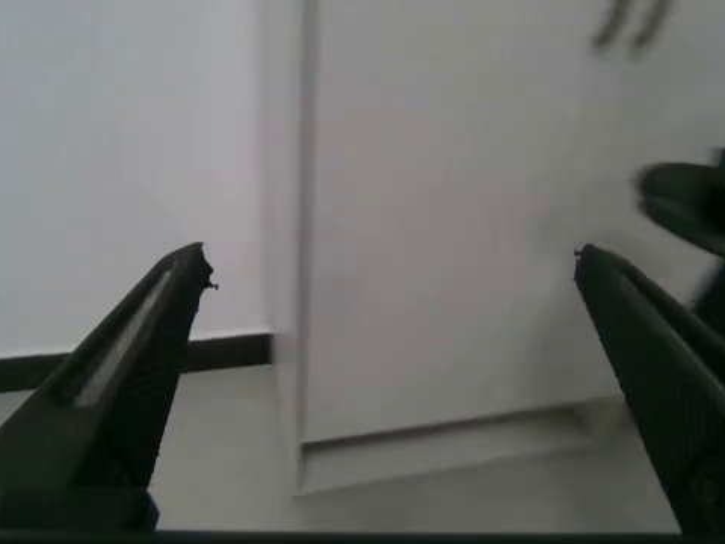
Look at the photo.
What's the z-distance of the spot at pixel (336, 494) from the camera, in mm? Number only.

714

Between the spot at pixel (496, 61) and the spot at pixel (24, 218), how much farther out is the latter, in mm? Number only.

270

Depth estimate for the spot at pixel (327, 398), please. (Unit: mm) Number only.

586

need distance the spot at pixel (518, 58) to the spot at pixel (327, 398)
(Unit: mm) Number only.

411

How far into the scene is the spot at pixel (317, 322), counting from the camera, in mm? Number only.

508

